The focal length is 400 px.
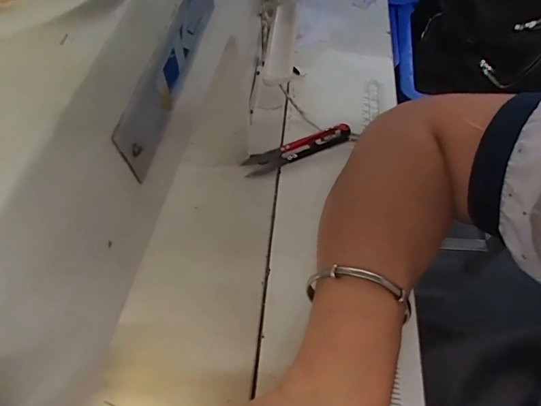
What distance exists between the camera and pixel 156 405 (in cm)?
26.0

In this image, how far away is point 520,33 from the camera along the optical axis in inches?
24.87

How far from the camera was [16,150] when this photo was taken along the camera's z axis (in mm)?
94

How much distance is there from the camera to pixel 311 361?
218 mm

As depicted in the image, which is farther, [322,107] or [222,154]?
[322,107]

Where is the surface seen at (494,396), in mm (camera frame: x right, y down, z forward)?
(231, 200, 417)

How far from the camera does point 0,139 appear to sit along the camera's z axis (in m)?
0.093

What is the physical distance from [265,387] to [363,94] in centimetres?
29.7

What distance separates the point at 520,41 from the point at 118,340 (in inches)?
28.25

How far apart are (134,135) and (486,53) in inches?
27.30

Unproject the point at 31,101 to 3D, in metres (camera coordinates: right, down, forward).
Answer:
(-0.059, -0.025, 0.099)

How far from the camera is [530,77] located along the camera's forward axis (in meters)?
0.666

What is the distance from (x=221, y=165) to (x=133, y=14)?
0.711 ft

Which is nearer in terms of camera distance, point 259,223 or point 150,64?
point 150,64

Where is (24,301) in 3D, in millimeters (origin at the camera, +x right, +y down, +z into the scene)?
(-57, 23, 94)

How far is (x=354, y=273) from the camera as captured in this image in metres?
0.241

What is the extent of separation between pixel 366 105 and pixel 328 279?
0.226 metres

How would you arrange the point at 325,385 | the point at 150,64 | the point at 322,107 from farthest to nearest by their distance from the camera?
1. the point at 322,107
2. the point at 325,385
3. the point at 150,64

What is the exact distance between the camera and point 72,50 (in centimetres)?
11.3

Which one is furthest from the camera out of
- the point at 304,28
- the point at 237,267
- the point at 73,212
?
the point at 304,28

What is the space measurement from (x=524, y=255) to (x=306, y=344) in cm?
14.7

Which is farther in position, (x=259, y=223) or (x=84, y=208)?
(x=259, y=223)

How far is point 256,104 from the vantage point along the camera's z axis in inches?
15.87
